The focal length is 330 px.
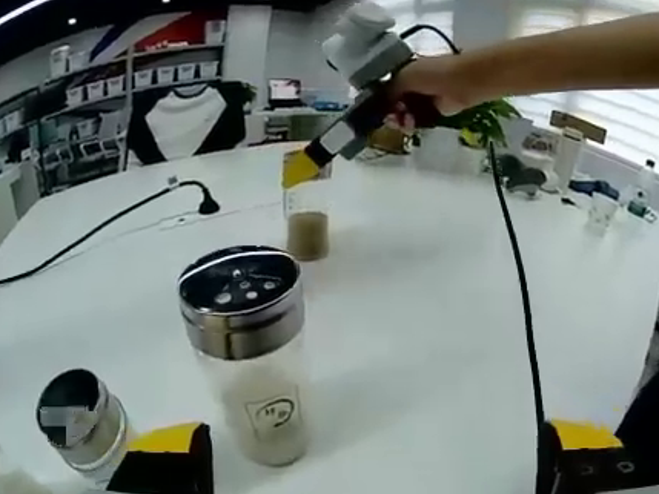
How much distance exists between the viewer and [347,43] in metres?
0.252

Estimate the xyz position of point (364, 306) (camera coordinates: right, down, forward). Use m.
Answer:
(0.034, 0.057, 0.309)

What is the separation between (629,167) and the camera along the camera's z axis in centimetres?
126.7

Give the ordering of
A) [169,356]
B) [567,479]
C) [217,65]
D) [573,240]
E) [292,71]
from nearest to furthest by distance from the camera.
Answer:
[567,479] → [169,356] → [573,240] → [217,65] → [292,71]

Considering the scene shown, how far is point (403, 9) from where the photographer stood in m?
2.819

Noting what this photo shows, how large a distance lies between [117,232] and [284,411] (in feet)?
1.578

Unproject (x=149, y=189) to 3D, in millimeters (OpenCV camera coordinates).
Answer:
(-429, -146, 677)

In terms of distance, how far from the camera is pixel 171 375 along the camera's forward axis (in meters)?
0.223

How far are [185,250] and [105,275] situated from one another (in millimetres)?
120

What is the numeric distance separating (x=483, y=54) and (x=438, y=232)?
30.2 cm

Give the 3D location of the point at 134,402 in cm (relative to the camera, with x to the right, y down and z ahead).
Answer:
(-15.5, 11.0, 19.4)

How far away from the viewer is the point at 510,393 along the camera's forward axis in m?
0.204

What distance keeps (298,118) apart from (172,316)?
350.6 centimetres

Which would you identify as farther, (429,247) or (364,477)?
(429,247)

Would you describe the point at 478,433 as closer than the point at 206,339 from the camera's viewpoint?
No

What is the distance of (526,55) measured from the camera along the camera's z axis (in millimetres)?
188

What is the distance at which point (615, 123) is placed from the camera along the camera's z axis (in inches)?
52.97

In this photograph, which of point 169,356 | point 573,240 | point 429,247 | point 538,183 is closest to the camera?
point 169,356

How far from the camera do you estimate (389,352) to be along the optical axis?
0.253 meters

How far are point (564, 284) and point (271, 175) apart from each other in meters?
0.626

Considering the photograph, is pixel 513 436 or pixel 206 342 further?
pixel 513 436

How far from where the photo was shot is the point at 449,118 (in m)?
0.787

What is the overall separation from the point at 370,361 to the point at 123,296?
280 millimetres
